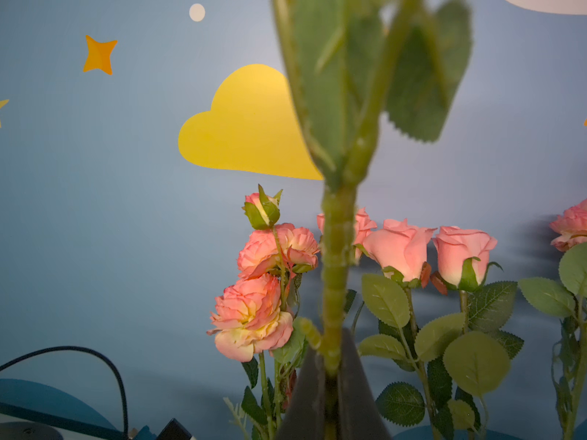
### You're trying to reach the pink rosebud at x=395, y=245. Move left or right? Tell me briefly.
Right, that's it.

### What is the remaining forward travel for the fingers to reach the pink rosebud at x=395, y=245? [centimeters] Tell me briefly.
About 12.8cm.

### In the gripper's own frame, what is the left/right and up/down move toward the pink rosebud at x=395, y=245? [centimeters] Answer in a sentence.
The gripper should go 6.4cm right and 4.1cm down.

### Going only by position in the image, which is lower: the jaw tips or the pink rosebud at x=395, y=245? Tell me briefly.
The jaw tips are lower in the image.

